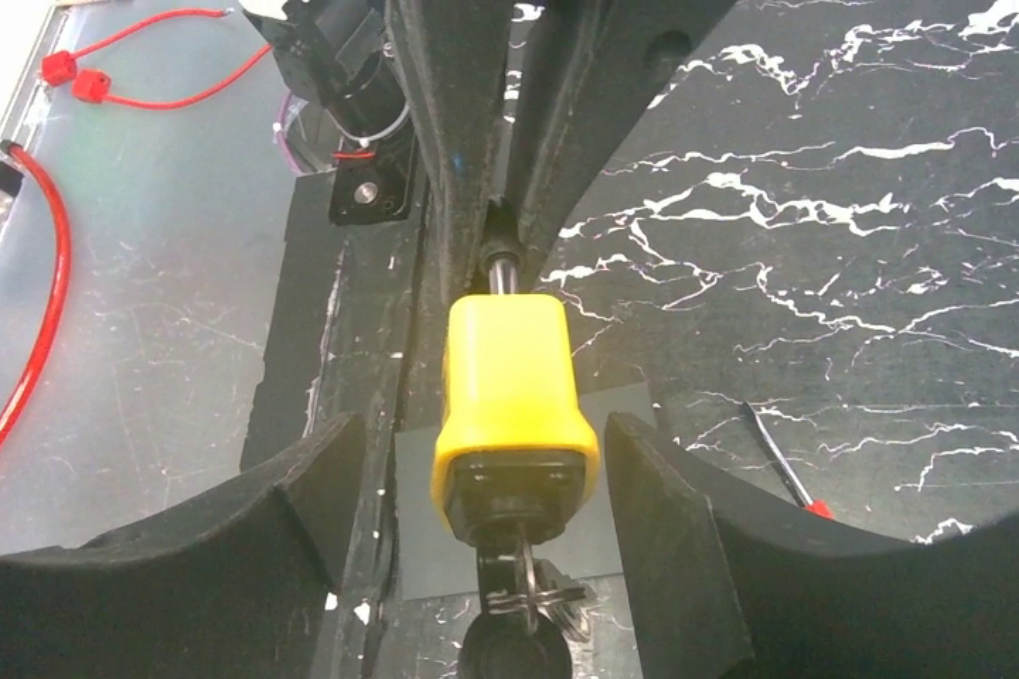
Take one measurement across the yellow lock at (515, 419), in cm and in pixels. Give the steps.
True span ~ 2.4 cm
Edge pixels: (445, 419), (585, 419)
Span in pixels = 585 - 445 = 140 px
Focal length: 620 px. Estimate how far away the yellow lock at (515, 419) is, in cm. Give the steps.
Depth = focal length * true span / span in pixels = 620 * 2.4 / 140 = 10.6 cm
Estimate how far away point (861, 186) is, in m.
0.37
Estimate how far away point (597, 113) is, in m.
0.11
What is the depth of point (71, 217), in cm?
62.3
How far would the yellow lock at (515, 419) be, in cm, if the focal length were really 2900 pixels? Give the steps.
Depth = focal length * true span / span in pixels = 2900 * 2.4 / 140 = 49.7 cm
